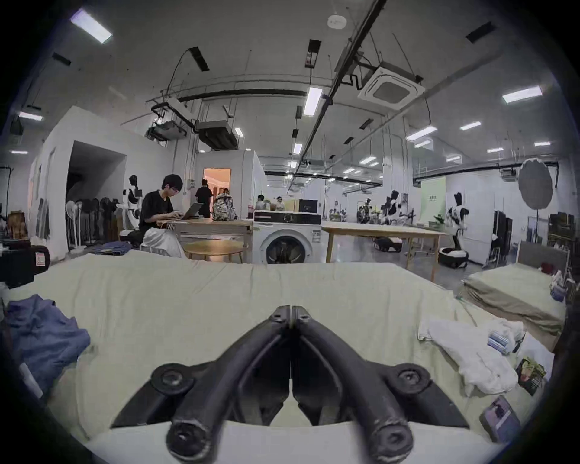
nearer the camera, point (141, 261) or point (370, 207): Point (141, 261).
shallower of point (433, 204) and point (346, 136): Point (433, 204).
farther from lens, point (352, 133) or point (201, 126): Point (352, 133).
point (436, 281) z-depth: 197 centimeters.
